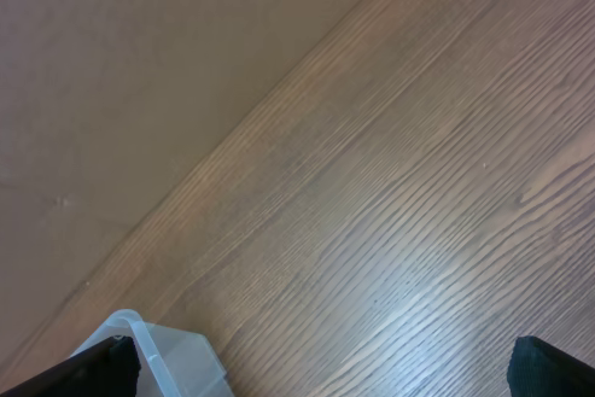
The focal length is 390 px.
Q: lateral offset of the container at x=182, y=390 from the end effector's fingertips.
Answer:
Left 5.3 inches.
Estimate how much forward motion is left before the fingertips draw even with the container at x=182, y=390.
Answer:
8.1 inches.
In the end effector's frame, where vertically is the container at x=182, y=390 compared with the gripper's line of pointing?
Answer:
Down 9.6 inches.
